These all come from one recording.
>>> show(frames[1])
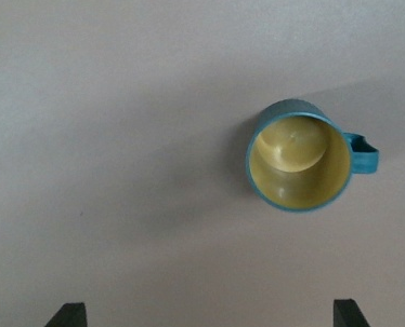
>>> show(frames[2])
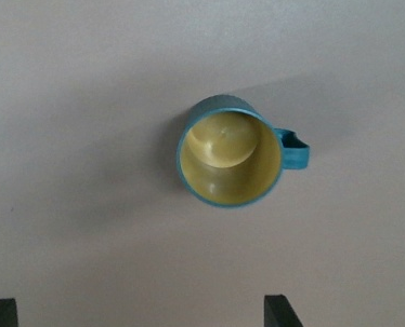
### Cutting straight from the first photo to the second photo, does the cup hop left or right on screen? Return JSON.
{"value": "left"}

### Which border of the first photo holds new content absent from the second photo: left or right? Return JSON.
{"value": "left"}

